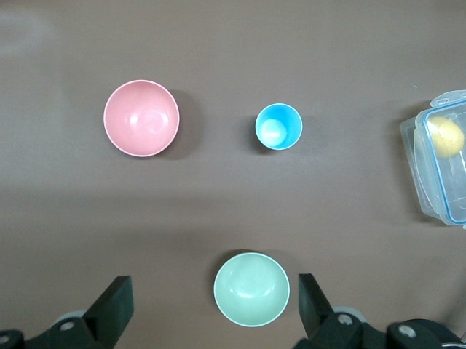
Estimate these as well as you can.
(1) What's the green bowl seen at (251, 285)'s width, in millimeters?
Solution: Roughly 134 millimeters.
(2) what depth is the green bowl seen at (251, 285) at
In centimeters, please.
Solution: Roughly 54.2 centimeters.
